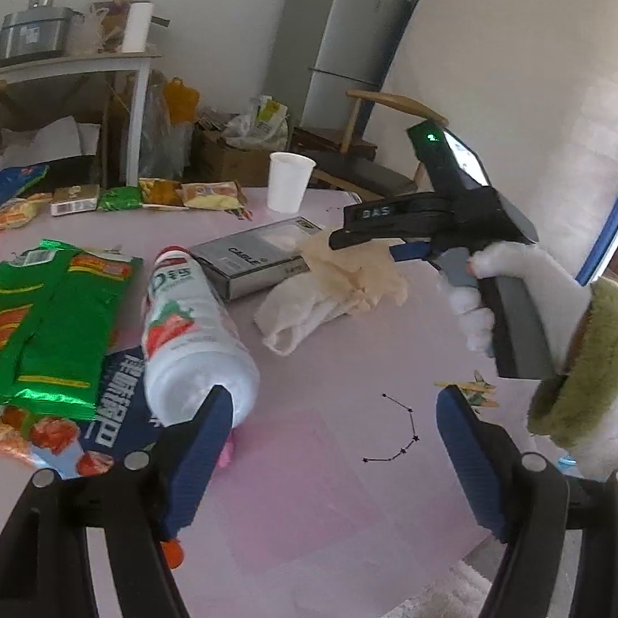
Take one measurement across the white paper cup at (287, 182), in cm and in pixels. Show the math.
True span ≈ 5.7 cm
Edge pixels: (268, 181), (307, 184)
Span in pixels = √((307 - 268)² + (184 - 181)²) = 39 px
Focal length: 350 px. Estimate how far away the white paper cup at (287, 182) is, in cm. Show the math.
Distance = focal length · true span / span in pixels = 350 · 5.7 / 39 = 51.2 cm
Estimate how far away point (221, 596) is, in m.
0.122
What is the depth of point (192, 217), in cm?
43.4
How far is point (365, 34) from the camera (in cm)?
151.0
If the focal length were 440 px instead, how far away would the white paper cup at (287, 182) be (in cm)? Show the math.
Distance = focal length · true span / span in pixels = 440 · 5.7 / 39 = 64.3 cm
